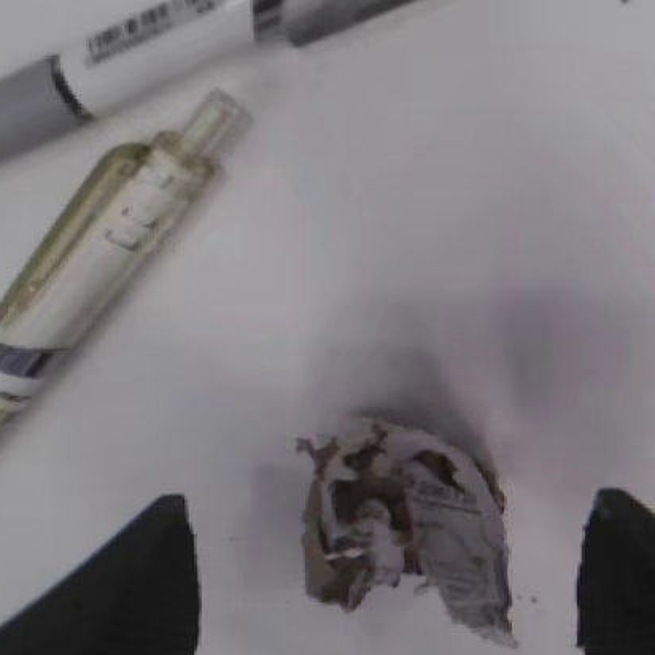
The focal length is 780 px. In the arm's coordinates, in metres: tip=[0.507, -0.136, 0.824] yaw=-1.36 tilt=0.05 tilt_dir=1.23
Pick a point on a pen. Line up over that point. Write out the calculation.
Pen: at (72, 286)
Going straight down, the gripper lands at: (385, 481)
Offset right in the image ~ -0.055 m
Offset up in the image ~ 0.027 m
Image right, in the arm's axes = (cos(yaw), sin(yaw)) = (cos(-1.36), sin(-1.36)) = (0.209, -0.978)
Image up, in the arm's axes = (-sin(yaw), cos(yaw)) = (0.978, 0.209)
Move = offset right * image right + offset up * image up = -0.055 * (0.209, -0.978) + 0.027 * (0.978, 0.209) = (0.015, 0.059) m
Target = tip + move = (0.507, -0.136) + (0.015, 0.059) = (0.522, -0.077) m
Distance to move = sqrt(0.015**2 + 0.059**2) = 0.061 m
Lined up before the move (within 0.02 m)? 0.061 >= 0.02, so no
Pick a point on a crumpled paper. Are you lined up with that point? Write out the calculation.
Crumpled paper: at (404, 533)
Going straight down, the gripper lands at: (385, 481)
Offset right in the image ~ 0.003 m
Offset up in the image ~ -0.013 m
Image right, in the arm's axes = (cos(yaw), sin(yaw)) = (cos(-1.36), sin(-1.36)) = (0.209, -0.978)
Image up, in the arm's axes = (-sin(yaw), cos(yaw)) = (0.978, 0.209)
Move = offset right * image right + offset up * image up = 0.003 * (0.209, -0.978) + (-0.013) * (0.978, 0.209) = (-0.012, -0.006) m
Target = tip + move = (0.507, -0.136) + (-0.012, -0.006) = (0.495, -0.142) m
Distance to move = sqrt((-0.012)**2 + (-0.006)**2) = 0.013 m
Lined up (within 0.02 m)? 0.013 < 0.02, so yes
